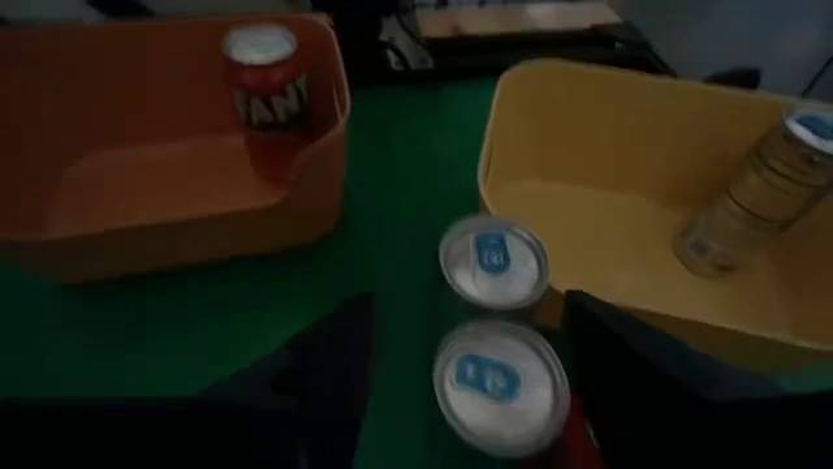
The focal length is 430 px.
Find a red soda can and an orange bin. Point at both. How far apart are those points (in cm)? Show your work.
Red soda can: at (264, 69), depth ≈ 30.4 cm
Orange bin: at (137, 196), depth ≈ 37.8 cm
Offset across the image ≈ 16.5 cm
Depth offset = 37.8 - 30.4 = 7.4 cm
Total distance = √(offset across the image² + depth offset²) = √(16.5² + 7.4²) = 18.1 cm
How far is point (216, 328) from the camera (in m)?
0.313
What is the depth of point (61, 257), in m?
0.282
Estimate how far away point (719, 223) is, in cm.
31.7
